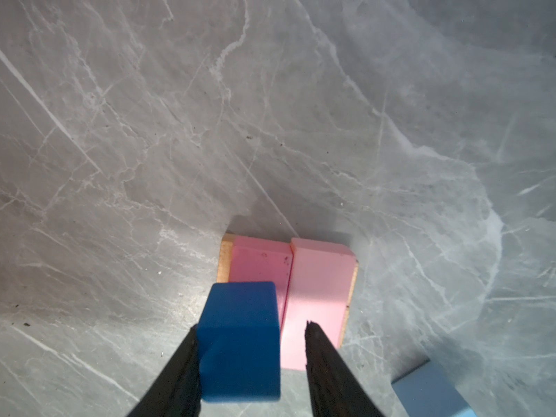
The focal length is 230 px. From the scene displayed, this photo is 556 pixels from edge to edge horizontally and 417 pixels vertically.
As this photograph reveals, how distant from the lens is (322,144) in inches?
5.20

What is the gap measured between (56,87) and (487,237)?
10.10 inches

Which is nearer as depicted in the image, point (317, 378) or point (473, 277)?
point (317, 378)

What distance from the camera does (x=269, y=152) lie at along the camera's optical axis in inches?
5.12

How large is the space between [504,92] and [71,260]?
0.855 ft

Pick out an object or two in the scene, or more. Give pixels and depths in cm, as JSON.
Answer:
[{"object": "dark-blue cube", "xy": [240, 335], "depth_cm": 8.2}]

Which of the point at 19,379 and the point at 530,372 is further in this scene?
the point at 530,372

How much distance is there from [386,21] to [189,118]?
0.11 m

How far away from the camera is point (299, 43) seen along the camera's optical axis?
12.1 cm

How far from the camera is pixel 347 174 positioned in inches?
5.37

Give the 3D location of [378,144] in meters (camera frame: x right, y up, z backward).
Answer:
(0.054, 0.033, -0.135)

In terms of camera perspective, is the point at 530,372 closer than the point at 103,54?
No

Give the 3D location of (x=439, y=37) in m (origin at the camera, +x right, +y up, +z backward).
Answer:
(0.083, 0.083, -0.128)

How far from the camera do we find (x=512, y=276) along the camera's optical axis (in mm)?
157

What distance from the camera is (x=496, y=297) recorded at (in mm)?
159

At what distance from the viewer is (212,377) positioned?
0.266ft

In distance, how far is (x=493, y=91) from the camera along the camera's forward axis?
0.444 feet

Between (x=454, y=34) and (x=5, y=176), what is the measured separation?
0.26 meters
